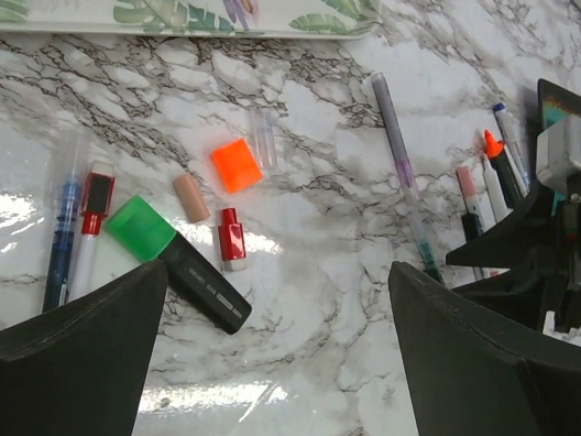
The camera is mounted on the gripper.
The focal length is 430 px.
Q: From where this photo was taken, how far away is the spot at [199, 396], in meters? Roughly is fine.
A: 0.27
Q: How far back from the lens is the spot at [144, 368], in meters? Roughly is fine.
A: 0.13
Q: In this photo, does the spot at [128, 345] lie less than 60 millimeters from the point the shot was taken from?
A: no
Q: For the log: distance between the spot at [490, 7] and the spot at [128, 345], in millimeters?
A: 567
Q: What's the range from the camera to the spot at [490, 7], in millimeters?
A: 513
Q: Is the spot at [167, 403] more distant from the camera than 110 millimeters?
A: yes
